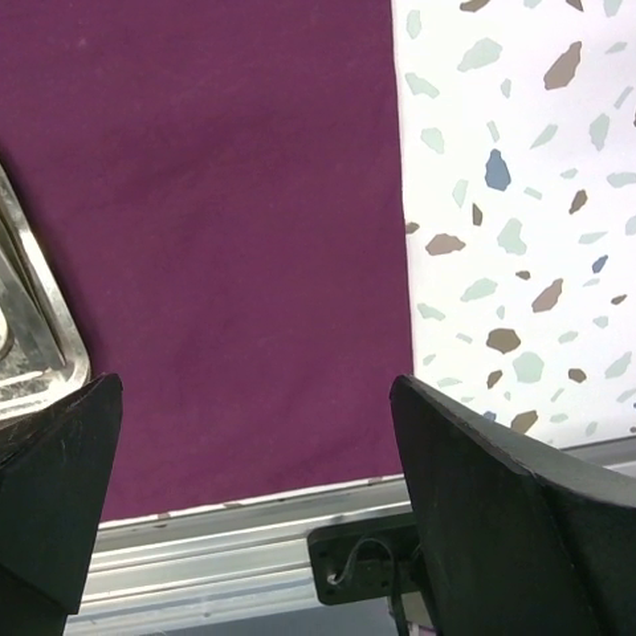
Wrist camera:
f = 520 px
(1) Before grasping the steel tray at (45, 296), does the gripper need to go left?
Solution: Yes
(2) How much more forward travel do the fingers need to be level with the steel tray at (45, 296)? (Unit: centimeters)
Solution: 10.4
